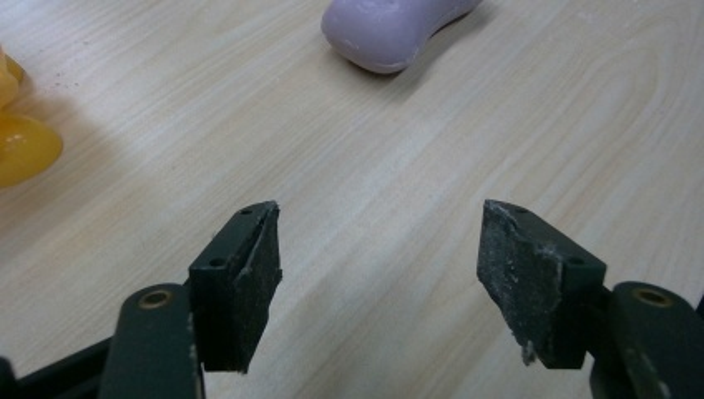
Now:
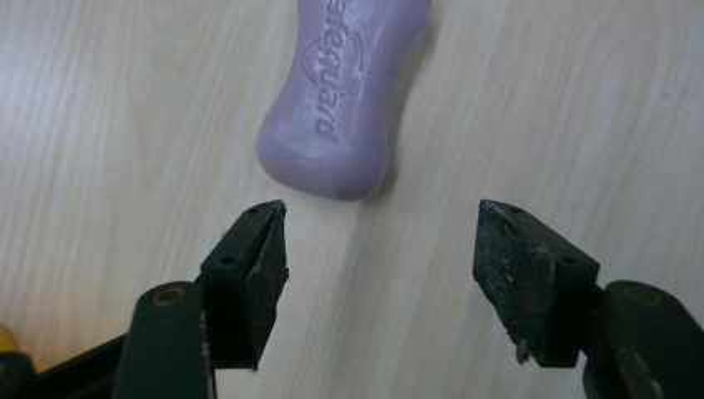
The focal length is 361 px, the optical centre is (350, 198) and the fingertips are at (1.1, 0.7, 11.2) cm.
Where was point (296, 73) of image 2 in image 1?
out of view
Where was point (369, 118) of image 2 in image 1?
[422, 6]
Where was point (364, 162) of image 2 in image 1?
[406, 26]
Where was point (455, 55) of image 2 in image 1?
[497, 37]
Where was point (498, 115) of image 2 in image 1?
[518, 80]
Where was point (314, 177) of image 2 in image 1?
[364, 22]
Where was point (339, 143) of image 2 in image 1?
[393, 4]
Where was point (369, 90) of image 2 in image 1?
out of view
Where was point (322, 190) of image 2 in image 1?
[367, 41]
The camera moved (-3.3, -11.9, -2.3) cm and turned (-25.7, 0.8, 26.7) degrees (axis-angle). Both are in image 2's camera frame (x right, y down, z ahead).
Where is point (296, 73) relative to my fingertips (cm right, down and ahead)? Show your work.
In image 1: out of view, so can't triangulate
Depth by eye ~ 13.2 cm
Right of the camera = (x - centre x) * depth / focal length = (296 - 350) * 13.2 / 361 = -2.0 cm
Down from the camera = (y - centre y) * depth / focal length = (73 - 198) * 13.2 / 361 = -4.6 cm
From the fingertips = (right, down, depth) - fingertips = (-2.0, -4.6, 13.2) - (1.1, 0.7, 11.2) = (-3.1, -5.3, 2.0) cm
Would the fingertips close on that exact spot? no
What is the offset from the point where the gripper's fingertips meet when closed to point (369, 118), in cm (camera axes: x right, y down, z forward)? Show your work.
In image 1: (422, 6)
Lens distortion: small
Without the rotation = (422, 6) rotated by (25.7, -0.8, -26.7) degrees = (260, -308)
Shift in y = -308 - 118 = -426 px
Pixels from centre = -308 - 198 = -506 px
Depth = (focal length * move down - pixels from centre * move ahead) / shift = (361 * (-11.9) - (-506) * (-2.3)) / (-426) = (-4295.9 - 1163.8) / (-426) = -5459.7 / (-426) = 12.8 cm
Right of the camera = (x - centre x) * depth / focal length = (369 - 350) * 12.8 / 361 = 0.7 cm
Down from the camera = (y - centre y) * depth / focal length = (118 - 198) * 12.8 / 361 = -2.8 cm
From the fingertips = (right, down, depth) - fingertips = (0.7, -2.8, 12.8) - (1.1, 0.7, 11.2) = (-0.4, -3.5, 1.6) cm
Would the fingertips close on that exact spot? no
